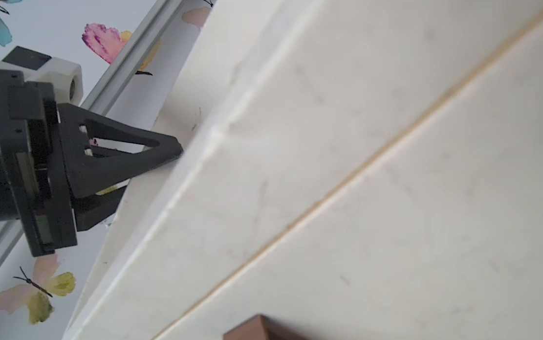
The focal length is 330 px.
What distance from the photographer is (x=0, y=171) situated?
0.184 meters

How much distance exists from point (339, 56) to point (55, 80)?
9.52 inches

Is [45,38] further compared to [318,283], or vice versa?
[45,38]

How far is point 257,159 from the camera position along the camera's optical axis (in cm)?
5.5

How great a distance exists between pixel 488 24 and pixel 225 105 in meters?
0.038

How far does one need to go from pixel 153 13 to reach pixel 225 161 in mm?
623

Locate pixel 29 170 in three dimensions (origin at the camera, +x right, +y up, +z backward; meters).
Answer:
(-0.129, -0.002, -0.185)

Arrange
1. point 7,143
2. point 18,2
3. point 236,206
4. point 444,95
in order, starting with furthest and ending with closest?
point 18,2 > point 7,143 > point 236,206 > point 444,95

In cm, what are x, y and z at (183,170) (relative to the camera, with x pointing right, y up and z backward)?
(-1.7, 0.0, -6.7)

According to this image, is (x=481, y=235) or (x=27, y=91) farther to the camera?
(x=27, y=91)

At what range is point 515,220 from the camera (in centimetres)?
4.8

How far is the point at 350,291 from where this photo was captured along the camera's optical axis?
7.1 centimetres

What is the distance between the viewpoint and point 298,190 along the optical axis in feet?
0.185

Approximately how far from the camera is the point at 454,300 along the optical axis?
0.063m

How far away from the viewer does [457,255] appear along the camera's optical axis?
55 millimetres

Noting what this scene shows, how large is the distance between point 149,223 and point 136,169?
6.04 inches

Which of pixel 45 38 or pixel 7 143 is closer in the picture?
pixel 7 143

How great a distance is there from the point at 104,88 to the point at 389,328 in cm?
59.1

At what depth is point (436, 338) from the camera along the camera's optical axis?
0.074 metres

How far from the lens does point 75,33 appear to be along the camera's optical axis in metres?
0.589

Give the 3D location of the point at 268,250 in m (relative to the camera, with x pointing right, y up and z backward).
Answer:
(-0.001, -0.016, -0.069)

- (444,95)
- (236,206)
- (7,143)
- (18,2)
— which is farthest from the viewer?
(18,2)
